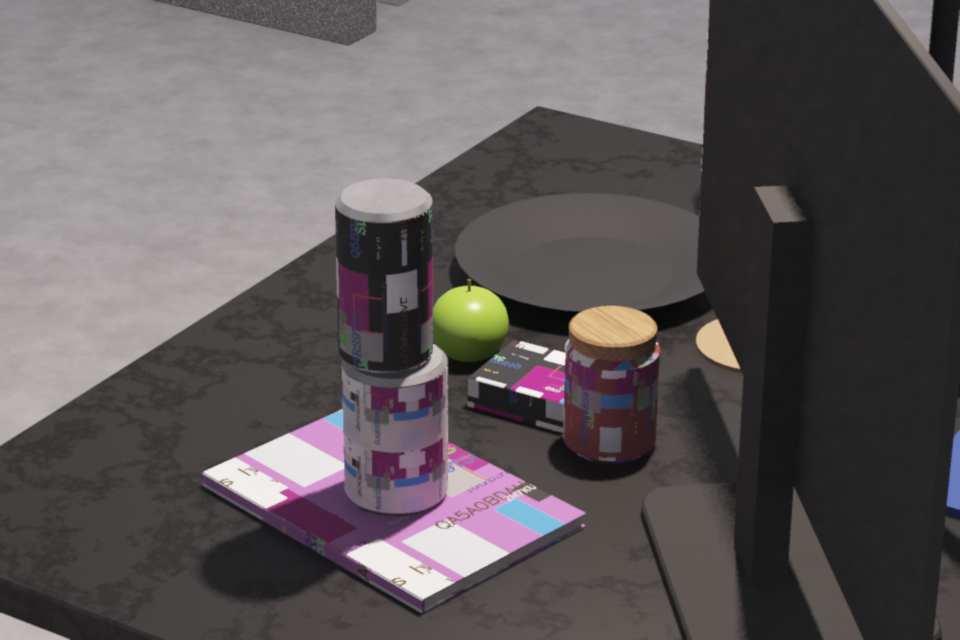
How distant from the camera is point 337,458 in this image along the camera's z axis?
6.129 feet

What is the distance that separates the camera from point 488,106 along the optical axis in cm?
433.9

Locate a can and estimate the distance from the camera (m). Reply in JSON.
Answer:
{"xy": [396, 437], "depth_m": 1.762}

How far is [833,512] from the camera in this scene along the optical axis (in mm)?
1593

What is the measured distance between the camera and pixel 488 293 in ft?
6.609

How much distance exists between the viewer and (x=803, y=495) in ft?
5.479

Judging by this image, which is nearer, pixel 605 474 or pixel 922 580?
pixel 922 580

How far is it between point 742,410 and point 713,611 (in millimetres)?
137

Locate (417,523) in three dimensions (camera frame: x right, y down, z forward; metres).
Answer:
(-0.044, 0.143, 1.788)

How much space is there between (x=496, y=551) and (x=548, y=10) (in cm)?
309.9

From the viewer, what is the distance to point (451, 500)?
181.6 centimetres

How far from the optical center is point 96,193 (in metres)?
4.010

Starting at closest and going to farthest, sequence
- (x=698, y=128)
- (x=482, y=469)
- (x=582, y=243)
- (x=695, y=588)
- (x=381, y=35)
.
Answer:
(x=695, y=588) → (x=482, y=469) → (x=582, y=243) → (x=698, y=128) → (x=381, y=35)

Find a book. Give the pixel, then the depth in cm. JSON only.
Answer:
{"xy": [395, 548], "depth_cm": 175.8}

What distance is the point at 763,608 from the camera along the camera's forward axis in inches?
66.77

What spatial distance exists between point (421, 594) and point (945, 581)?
1.182ft

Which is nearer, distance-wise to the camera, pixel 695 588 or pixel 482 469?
pixel 695 588

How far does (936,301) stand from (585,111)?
2.994 m

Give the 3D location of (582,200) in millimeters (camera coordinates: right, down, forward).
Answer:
(91, -106, 2257)
